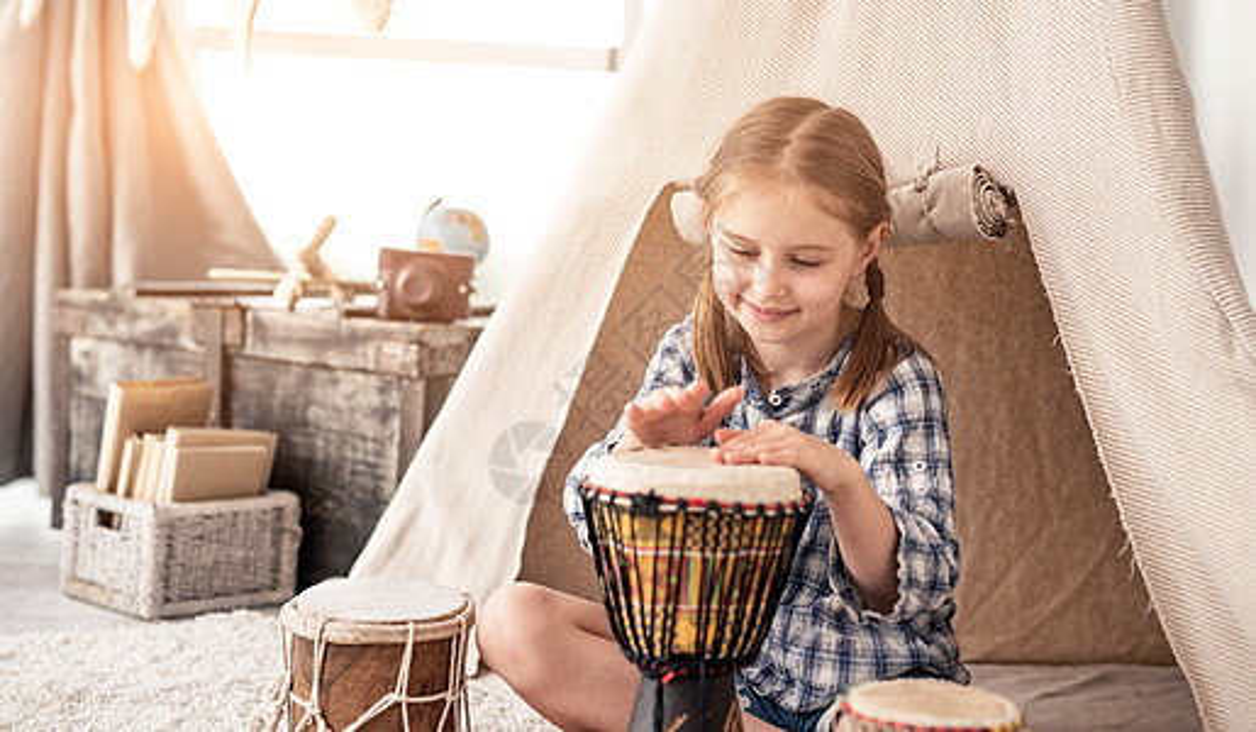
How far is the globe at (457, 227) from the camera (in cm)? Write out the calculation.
Edge pixels: (418, 222), (490, 241)
Real size ≈ 17.0 cm
Size in pixels = √((490 - 418)² + (241 - 222)²) = 74 px
Focal length ≈ 1340 px
Distance = focal length × real size / size in pixels = 1340 × 17.0 / 74 = 307.8 cm
